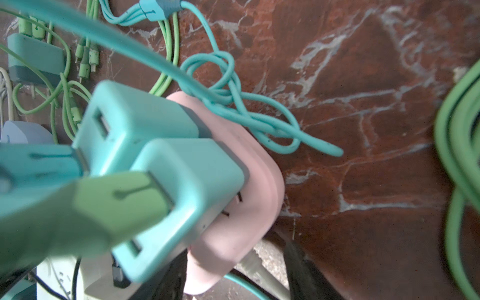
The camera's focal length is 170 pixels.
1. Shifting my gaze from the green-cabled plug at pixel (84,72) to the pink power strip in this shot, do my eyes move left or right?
Right.
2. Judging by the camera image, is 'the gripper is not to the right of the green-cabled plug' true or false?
False.
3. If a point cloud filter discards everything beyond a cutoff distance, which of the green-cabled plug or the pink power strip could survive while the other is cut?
The pink power strip.
